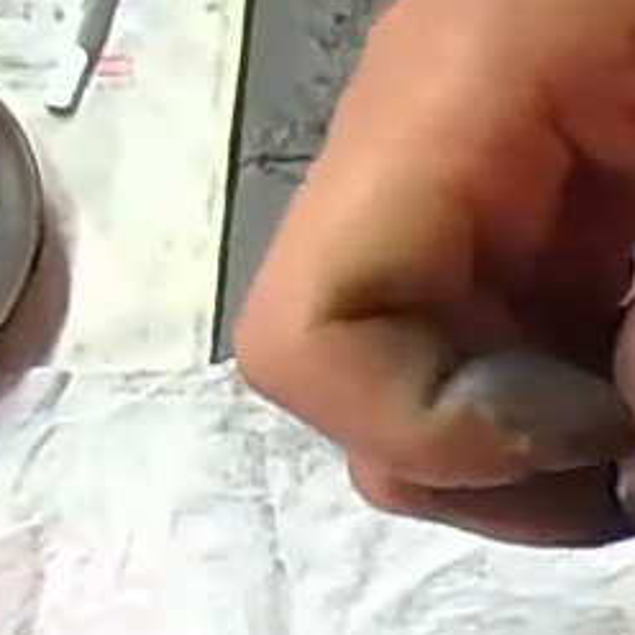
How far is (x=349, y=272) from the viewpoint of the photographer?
0.170 meters

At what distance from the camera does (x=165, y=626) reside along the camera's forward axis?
32.2 cm

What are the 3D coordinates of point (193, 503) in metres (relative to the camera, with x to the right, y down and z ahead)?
(-0.027, 0.040, 0.336)

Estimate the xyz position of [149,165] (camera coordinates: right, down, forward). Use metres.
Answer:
(-0.042, -0.039, 0.387)

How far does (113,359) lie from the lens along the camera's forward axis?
362 mm

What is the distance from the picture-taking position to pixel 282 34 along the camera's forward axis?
0.412 meters

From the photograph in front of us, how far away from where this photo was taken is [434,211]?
0.567 ft

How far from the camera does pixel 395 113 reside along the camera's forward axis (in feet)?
0.569

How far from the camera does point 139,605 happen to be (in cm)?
32.6

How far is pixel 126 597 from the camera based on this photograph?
0.328 metres

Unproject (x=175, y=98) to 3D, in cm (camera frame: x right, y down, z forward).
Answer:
(-3.7, -5.7, 39.8)

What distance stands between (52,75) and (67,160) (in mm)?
29

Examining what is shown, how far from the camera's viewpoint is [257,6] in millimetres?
415
